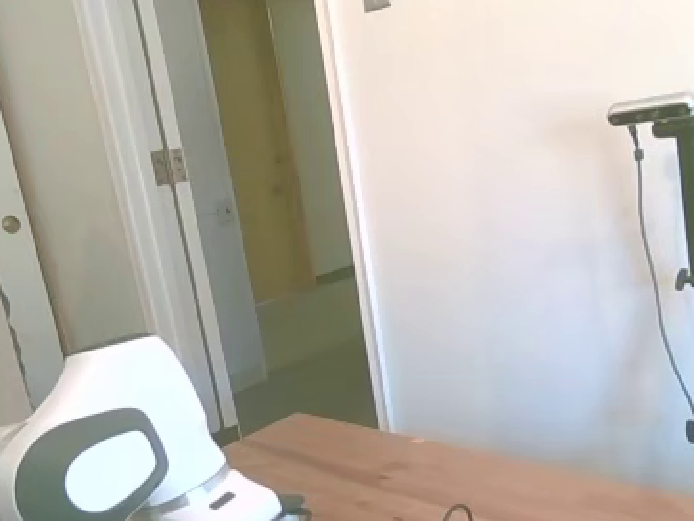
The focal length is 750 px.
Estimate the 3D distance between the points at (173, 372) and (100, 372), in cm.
5.7
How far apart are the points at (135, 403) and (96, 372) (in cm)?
3.6
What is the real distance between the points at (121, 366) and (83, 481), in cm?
9.7
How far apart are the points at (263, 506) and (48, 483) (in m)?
0.159
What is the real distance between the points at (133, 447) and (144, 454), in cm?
1.1
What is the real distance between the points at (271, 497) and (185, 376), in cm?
12.0
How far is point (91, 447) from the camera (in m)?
0.515
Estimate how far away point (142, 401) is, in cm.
57.3
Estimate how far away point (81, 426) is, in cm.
52.2
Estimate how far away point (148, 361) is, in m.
0.585
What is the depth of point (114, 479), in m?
0.525
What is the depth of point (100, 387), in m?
0.556
